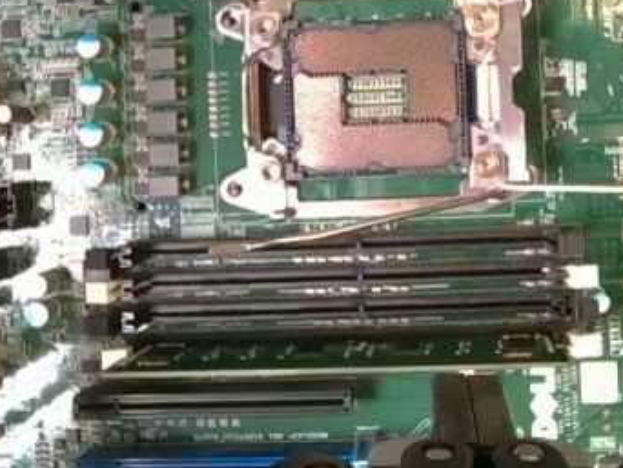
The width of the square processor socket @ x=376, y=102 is 58 mm.
